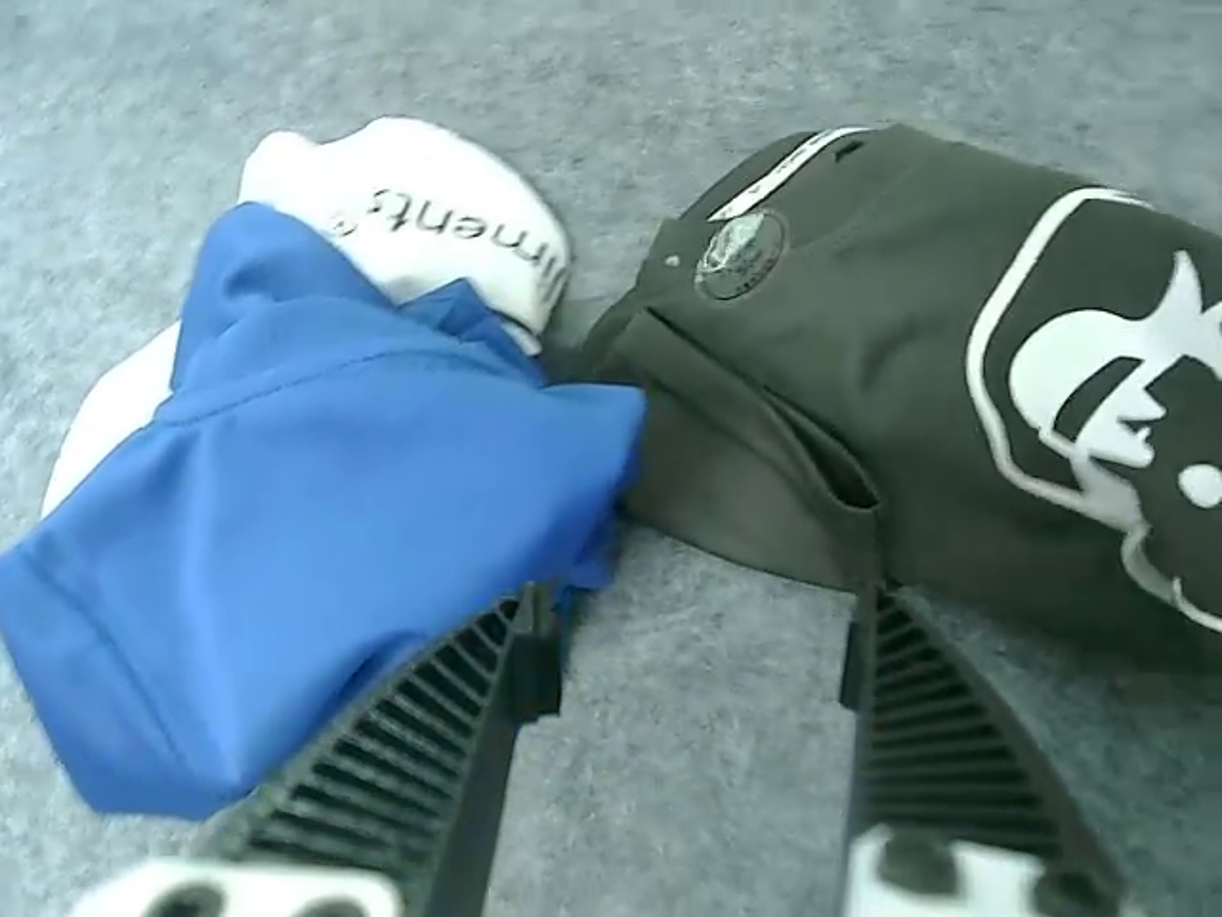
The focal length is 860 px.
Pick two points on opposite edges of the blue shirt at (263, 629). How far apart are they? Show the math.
True size ≈ 18.1 cm
Opposite edges: (146, 812), (477, 297)
Size in pixels = sqrt((477 - 146)^2 + (812 - 297)^2) = 612 px
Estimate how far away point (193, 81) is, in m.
0.38
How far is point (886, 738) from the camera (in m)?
0.10
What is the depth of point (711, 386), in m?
0.26
